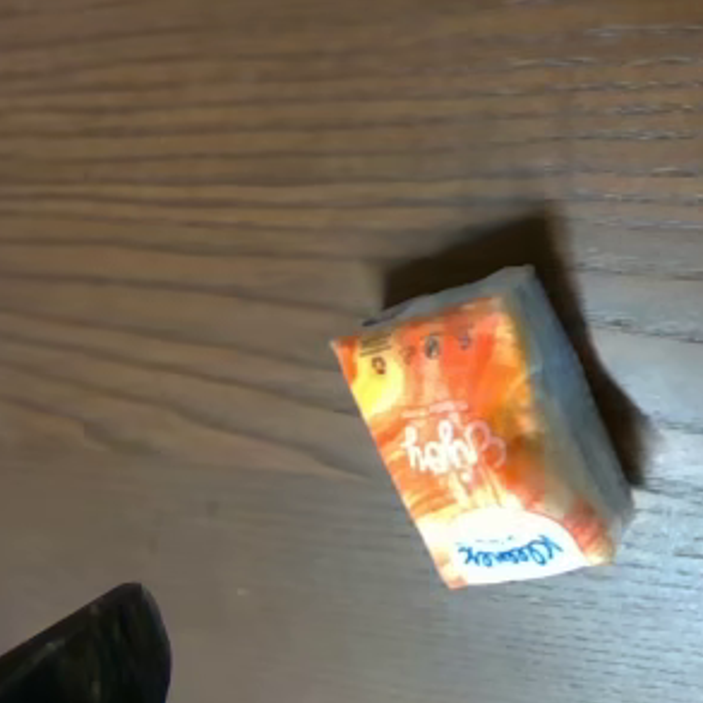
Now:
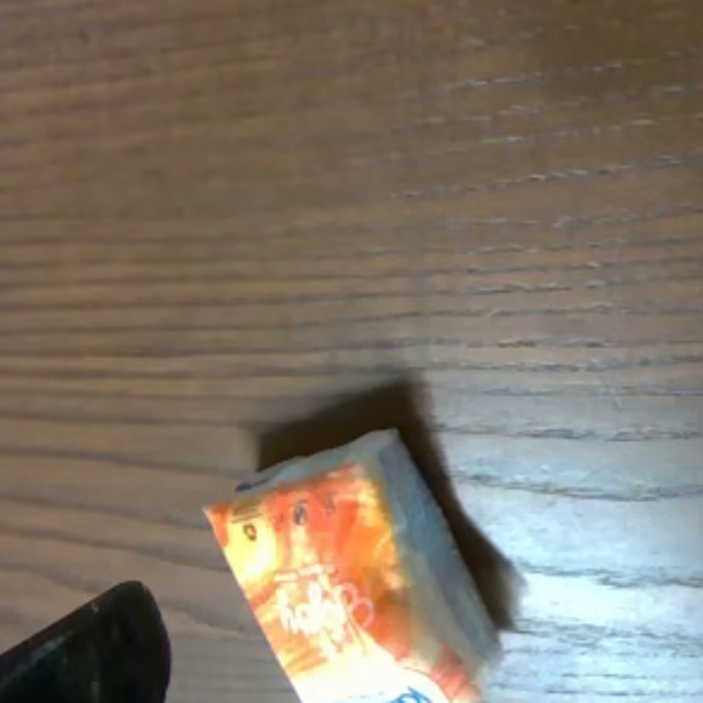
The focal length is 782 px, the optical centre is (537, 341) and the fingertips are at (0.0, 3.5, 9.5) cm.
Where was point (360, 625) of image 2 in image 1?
[490, 467]
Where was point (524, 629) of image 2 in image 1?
[656, 489]
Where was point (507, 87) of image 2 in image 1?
out of view
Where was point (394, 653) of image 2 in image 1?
[526, 498]
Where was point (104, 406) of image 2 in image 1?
[229, 238]
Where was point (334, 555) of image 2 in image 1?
[467, 392]
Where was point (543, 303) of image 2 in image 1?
out of view
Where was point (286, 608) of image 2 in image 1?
[414, 446]
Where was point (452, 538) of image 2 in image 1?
[587, 386]
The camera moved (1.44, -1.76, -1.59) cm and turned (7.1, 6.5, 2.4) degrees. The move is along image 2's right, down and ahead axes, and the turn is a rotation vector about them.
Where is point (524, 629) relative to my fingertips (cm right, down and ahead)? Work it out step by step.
Match in image 1: (656, 489)
Lens distortion: small
With the camera's turn undone = (656, 489) rotated by (-7.1, -6.5, -2.4) degrees = (577, 587)
Shift in x = 577 - 524 = 53 px
Pixels from centre = 577 - 537 = 40 px
Depth = (focal length · move right - pixels from centre · move ahead) / shift = (782 · 1.44 - 40 · (-1.59)) / 53 = (1126.08 - (-63.6)) / 53 = 1189.68 / 53 = 22.4 cm
Right of the camera = (x - centre x) · depth / focal length = (524 - 537) · 22.4 / 782 = -0.4 cm
Down from the camera = (y - centre y) · depth / focal length = (629 - 341) · 22.4 / 782 = 8.2 cm
Offset = (right, down, depth) - fingertips = (-0.4, 8.2, 22.4) - (0.0, 3.5, 9.5) = (-0.4, 4.7, 12.9) cm
Is that point where the fingertips would close? no
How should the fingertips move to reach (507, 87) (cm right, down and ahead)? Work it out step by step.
Match in image 1: out of view, so can't triangulate
Estimated depth ≈ 18.5 cm
Right of the camera = (x - centre x) · depth / focal length = (507 - 537) · 18.5 / 782 = -0.7 cm
Down from the camera = (y - centre y) · depth / focal length = (87 - 341) · 18.5 / 782 = -6.0 cm
Offset = (right, down, depth) - fingertips = (-0.7, -6.0, 18.5) - (0.0, 3.5, 9.5) = (-0.7, -9.5, 9.0) cm
Is that point where the fingertips would close? no
